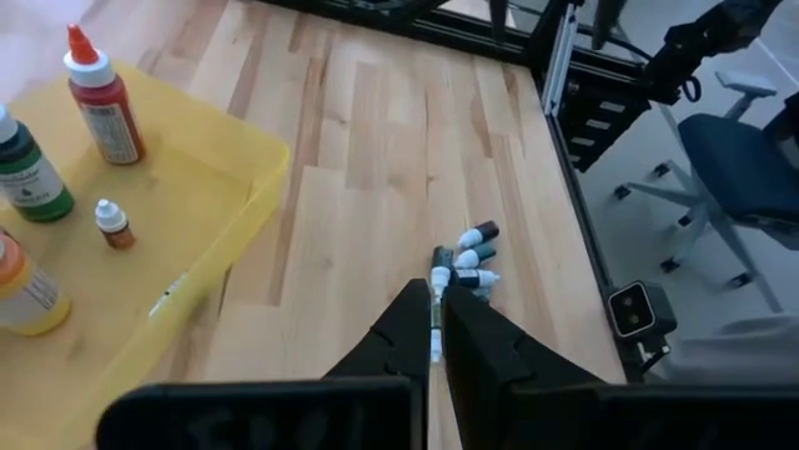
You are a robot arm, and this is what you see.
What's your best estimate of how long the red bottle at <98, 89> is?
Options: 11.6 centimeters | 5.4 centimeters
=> 11.6 centimeters
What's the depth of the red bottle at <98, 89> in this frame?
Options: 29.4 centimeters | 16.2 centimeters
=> 29.4 centimeters
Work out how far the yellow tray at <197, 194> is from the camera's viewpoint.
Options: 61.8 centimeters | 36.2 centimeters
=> 36.2 centimeters
